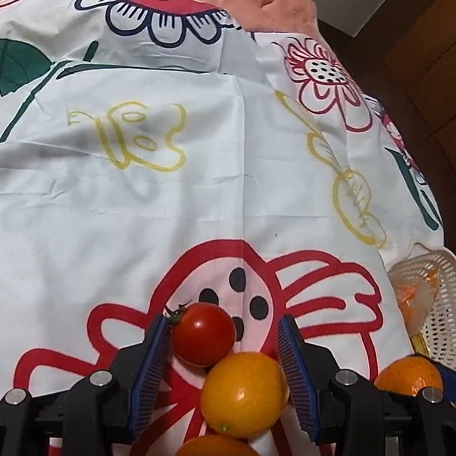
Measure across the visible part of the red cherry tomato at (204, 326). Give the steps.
Actual size ≈ 3.0 cm
Endpoints: (199, 368), (207, 302)
Size in the image = √((207 − 199)² + (368 − 302)²) = 66 px
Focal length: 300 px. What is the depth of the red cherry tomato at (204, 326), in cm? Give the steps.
Distance = focal length × actual size / size in the image = 300 × 3.0 / 66 = 13.6 cm
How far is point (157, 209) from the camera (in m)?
0.155
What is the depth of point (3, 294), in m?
0.102
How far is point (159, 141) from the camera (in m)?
0.170
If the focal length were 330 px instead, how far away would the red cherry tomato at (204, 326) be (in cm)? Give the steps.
Distance = focal length × actual size / size in the image = 330 × 3.0 / 66 = 15.0 cm
